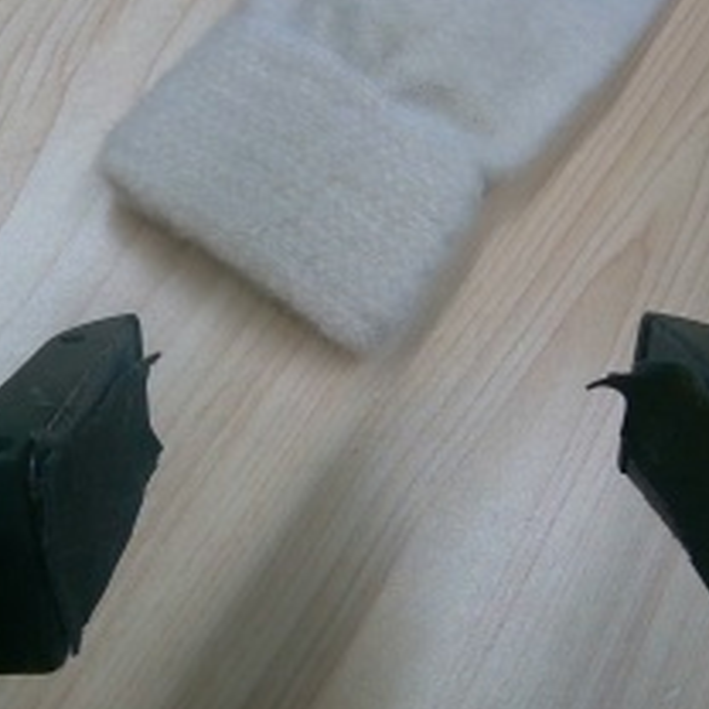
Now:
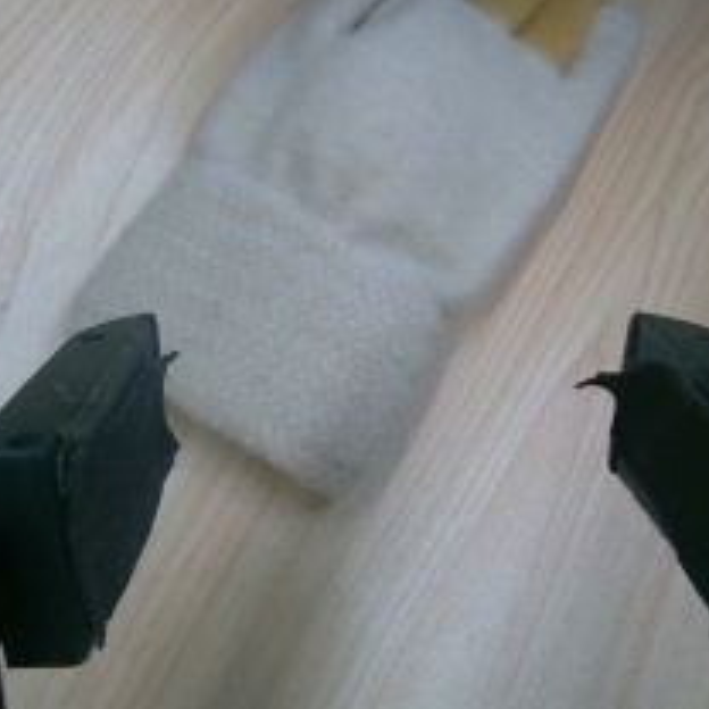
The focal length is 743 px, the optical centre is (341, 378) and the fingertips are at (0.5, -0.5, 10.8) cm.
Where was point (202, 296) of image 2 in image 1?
[236, 139]
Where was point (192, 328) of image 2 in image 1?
[224, 168]
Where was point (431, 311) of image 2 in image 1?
[470, 175]
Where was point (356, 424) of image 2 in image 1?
[386, 276]
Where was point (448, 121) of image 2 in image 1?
out of view
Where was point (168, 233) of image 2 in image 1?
[206, 79]
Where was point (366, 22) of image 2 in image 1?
out of view
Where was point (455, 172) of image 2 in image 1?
[503, 40]
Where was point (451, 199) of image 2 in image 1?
[498, 67]
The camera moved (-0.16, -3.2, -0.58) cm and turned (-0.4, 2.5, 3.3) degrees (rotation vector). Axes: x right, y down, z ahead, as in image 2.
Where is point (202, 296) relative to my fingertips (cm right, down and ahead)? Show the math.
Match in image 1: (236, 139)
Lens distortion: small
Corrected for the turn = (236, 139) rotated by (0.4, -2.5, -3.3) degrees = (189, 139)
Parallax in y = 139 - 296 = -157 px
Pixels from centre = 139 - 378 = -239 px
Depth = (focal length * move down - pixels from centre * move ahead) / parallax = (743 * (-3.2) - (-239) * (-0.58)) / (-157) = (-2377.6 - 138.62) / (-157) = -2516.22 / (-157) = 16.0 cm
Right of the camera = (x - centre x) * depth / focal length = (202 - 341) * 16.0 / 743 = -3.0 cm
Down from the camera = (y - centre y) * depth / focal length = (296 - 378) * 16.0 / 743 = -1.8 cm
Offset = (right, down, depth) - fingertips = (-3.0, -1.8, 16.0) - (0.5, -0.5, 10.8) = (-3.5, -1.3, 5.2) cm
Would closing now pinch that exact spot? no
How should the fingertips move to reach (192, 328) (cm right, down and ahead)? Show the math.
Match in image 1: (224, 168)
Lens distortion: small
Corrected for the turn = (224, 168) rotated by (0.4, -2.5, -3.3) degrees = (178, 169)
Parallax in y = 169 - 328 = -159 px
Pixels from centre = 169 - 378 = -209 px
Depth = (focal length * move down - pixels from centre * move ahead) / parallax = (743 * (-3.2) - (-209) * (-0.58)) / (-159) = (-2377.6 - 121.22) / (-159) = -2498.82 / (-159) = 15.7 cm
Right of the camera = (x - centre x) * depth / focal length = (192 - 341) * 15.7 / 743 = -3.1 cm
Down from the camera = (y - centre y) * depth / focal length = (328 - 378) * 15.7 / 743 = -1.1 cm
Offset = (right, down, depth) - fingertips = (-3.1, -1.1, 15.7) - (0.5, -0.5, 10.8) = (-3.6, -0.6, 4.9) cm
Would closing now pinch that exact spot? no
